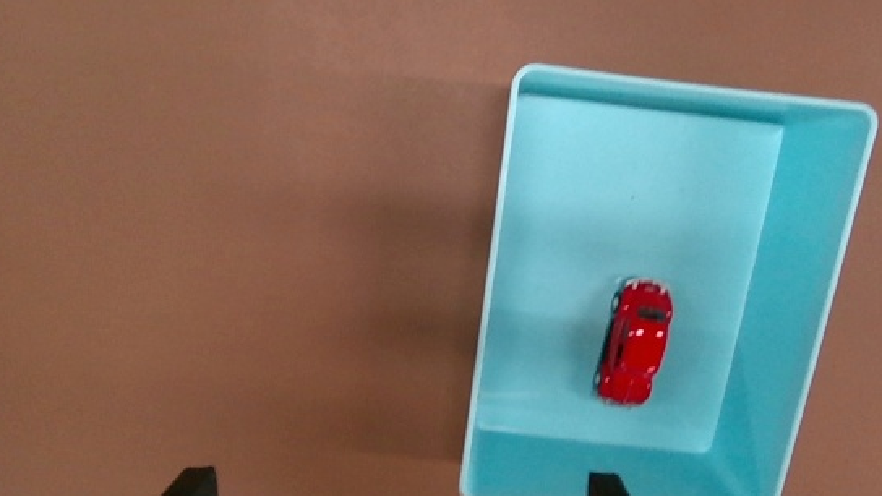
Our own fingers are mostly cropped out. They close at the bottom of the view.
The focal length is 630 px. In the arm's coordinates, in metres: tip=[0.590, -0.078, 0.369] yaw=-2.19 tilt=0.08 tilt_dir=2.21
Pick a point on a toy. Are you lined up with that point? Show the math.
Toy: at (642, 305)
Going straight down, the gripper lands at: (443, 248)
Offset right in the image ≈ 0.162 m
Offset up in the image ≈ -0.043 m
Image right, in the arm's axes = (cos(yaw), sin(yaw)) = (cos(-2.19), sin(-2.19)) = (-0.580, -0.814)
Image up, in the arm's axes = (-sin(yaw), cos(yaw)) = (0.814, -0.580)
Move = offset right × image right + offset up × image up = 0.162 × (-0.580, -0.814) + (-0.043) × (0.814, -0.580) = (-0.129, -0.107) m
New position = tip + move = (0.590, -0.078) + (-0.129, -0.107) = (0.461, -0.185) m
Distance to move = √((-0.129)² + (-0.107)²) = 0.168 m
Lined up (within 0.02 m)? 0.168 ≥ 0.02, so no
